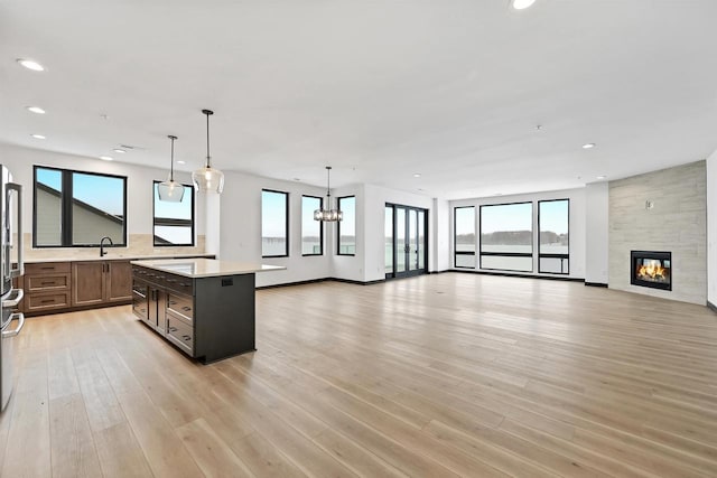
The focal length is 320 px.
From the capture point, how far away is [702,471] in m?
1.76

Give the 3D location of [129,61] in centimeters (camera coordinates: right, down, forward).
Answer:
(-195, -152, 272)

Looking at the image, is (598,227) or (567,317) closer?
(567,317)

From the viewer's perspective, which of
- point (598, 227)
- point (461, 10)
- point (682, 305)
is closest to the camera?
point (461, 10)

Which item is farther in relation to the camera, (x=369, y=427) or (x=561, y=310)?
(x=561, y=310)

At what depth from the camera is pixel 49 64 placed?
2771 mm

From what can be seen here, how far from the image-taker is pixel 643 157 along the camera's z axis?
5.87 metres

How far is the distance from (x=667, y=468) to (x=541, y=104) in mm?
3310

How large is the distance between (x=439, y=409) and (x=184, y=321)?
107 inches

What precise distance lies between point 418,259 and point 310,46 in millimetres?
9312

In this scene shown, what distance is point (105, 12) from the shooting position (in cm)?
215

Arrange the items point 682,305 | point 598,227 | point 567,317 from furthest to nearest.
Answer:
point 598,227, point 682,305, point 567,317

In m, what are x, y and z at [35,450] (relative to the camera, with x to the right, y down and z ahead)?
(-1.96, 1.28, 1.93)

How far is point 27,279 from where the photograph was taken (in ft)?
16.4

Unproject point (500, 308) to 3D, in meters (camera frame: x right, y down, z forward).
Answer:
(2.59, 1.27, 5.83)

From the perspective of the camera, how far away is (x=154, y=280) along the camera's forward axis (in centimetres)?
419

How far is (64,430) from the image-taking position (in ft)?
7.02

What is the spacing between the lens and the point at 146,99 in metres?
3.44

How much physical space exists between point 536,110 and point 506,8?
1967 mm

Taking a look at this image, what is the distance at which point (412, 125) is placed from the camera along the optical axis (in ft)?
14.0

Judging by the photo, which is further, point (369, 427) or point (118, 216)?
point (118, 216)

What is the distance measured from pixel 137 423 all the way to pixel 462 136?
189 inches

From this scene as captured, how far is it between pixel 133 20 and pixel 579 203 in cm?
1095
